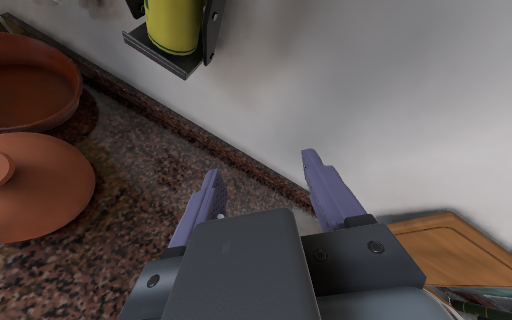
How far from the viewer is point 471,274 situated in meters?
0.547

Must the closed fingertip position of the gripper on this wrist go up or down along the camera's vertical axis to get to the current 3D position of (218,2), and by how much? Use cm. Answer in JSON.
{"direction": "up", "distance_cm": 18.0}

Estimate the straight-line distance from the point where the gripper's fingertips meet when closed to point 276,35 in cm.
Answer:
21.2

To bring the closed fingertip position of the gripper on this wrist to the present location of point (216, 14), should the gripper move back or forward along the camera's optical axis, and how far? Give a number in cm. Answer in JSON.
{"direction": "forward", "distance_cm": 4.5}

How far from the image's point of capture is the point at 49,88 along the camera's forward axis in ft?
1.455

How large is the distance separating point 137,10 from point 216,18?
0.418 ft

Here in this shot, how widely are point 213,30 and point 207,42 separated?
0.61 inches

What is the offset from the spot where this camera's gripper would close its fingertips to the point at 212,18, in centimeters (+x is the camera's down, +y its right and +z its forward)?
(-16.7, -5.4, 4.6)

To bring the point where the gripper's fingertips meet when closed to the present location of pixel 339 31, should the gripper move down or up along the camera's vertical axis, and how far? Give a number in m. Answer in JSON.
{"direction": "up", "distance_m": 0.170}

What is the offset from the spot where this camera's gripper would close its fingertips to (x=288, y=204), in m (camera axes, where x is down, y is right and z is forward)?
(0.136, 0.102, 0.450)

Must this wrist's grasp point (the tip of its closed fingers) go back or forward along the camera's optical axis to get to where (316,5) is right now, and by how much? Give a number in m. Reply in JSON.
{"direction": "forward", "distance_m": 0.058}

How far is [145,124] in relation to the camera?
0.510 meters

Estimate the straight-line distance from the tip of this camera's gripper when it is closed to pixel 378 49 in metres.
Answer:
0.219

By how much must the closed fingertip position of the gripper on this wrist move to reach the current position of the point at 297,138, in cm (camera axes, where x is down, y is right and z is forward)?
(-5.9, 8.8, 25.7)

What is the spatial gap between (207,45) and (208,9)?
0.165 feet

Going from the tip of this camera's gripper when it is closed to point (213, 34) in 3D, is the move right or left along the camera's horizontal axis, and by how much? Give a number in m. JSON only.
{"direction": "left", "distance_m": 0.060}

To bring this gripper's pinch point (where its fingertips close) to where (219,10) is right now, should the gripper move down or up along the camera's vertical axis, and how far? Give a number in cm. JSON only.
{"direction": "up", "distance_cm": 18.3}

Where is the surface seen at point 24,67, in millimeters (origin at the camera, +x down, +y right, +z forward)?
(-220, -550, 438)

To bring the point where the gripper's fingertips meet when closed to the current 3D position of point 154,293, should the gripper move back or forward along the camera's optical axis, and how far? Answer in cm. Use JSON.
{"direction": "back", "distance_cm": 9.4}

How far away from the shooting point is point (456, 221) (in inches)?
15.94
